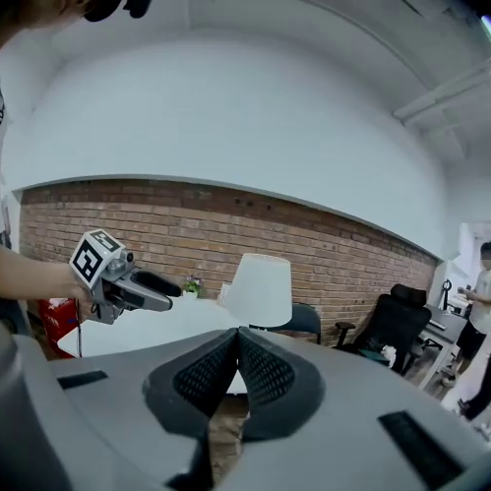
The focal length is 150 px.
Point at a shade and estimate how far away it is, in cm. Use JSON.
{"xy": [259, 294], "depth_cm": 38.5}
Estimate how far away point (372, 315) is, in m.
1.095
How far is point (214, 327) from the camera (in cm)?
64.2
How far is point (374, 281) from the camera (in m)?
1.072
